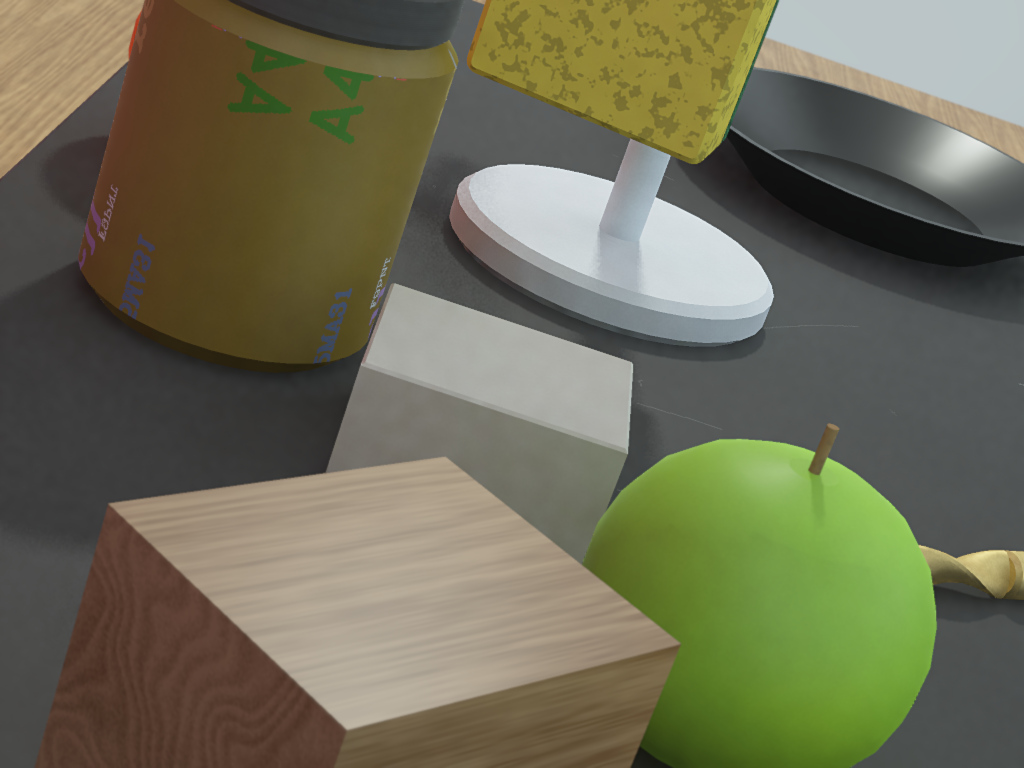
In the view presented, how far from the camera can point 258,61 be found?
0.497 metres

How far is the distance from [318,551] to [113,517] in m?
0.034

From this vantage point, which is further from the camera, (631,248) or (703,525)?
(631,248)

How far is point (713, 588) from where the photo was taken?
15.68 inches

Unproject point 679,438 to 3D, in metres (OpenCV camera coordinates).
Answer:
(0.046, 0.015, 0.585)

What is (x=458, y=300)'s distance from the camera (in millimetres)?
624

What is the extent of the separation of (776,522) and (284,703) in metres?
0.120

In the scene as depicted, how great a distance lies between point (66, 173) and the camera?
0.615 metres

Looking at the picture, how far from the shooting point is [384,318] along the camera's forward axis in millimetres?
509

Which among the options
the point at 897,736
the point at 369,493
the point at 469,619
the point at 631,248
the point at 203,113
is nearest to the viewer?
the point at 469,619

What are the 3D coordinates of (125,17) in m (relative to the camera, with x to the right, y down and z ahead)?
(-0.657, -0.623, 3.653)

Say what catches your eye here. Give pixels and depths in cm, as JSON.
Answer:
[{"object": "box", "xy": [492, 411], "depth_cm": 48.4}]

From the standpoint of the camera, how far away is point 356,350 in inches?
21.74

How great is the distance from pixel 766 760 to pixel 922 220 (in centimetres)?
39.7

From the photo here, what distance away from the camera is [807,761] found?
0.408m

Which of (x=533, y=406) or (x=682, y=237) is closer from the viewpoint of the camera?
(x=533, y=406)

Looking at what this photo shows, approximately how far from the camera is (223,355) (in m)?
0.528
